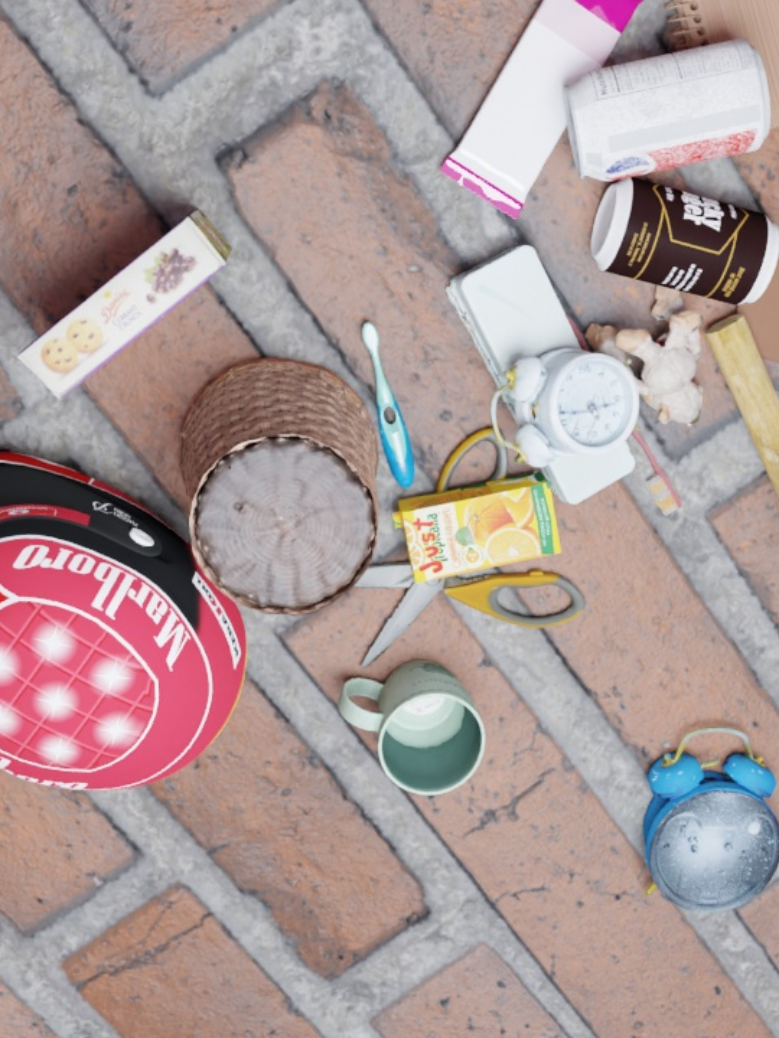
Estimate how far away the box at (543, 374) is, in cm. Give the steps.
Edges: (499, 256), (611, 484)
True size ≈ 19.6 cm
Apparent size = √((611 - 499)² + (484 - 256)²) = 254 px
Focal length ≈ 1320 px
Distance = focal length · true size / apparent size = 1320 · 19.6 / 254 = 101.9 cm
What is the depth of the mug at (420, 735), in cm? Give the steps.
Edges: (352, 677), (441, 794)
True size ≈ 11.7 cm
Apparent size = √((441 - 352)² + (794 - 677)²) = 147 px
Distance = focal length · true size / apparent size = 1320 · 11.7 / 147 = 105.1 cm
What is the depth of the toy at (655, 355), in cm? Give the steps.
Edges: (659, 287), (659, 421)
True size ≈ 10.5 cm
Apparent size = 421 - 287 = 134 px
Distance = focal length · true size / apparent size = 1320 · 10.5 / 134 = 103.4 cm
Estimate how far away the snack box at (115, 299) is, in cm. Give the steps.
Edges: (38, 377), (218, 231)
True size ≈ 16.0 cm
Apparent size = √((218 - 38)² + (377 - 231)²) = 232 px
Distance = focal length · true size / apparent size = 1320 · 16.0 / 232 = 91.0 cm
